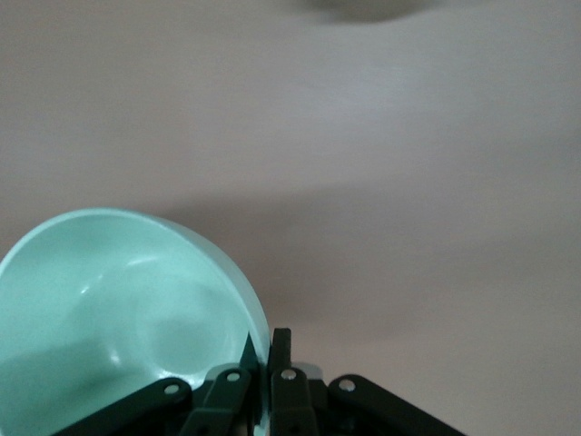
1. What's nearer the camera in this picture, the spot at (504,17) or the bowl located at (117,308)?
The bowl located at (117,308).
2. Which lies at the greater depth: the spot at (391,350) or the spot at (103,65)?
The spot at (391,350).
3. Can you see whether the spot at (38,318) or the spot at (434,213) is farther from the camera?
The spot at (434,213).
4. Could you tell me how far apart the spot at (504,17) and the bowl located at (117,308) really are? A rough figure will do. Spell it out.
Thirty-two centimetres.
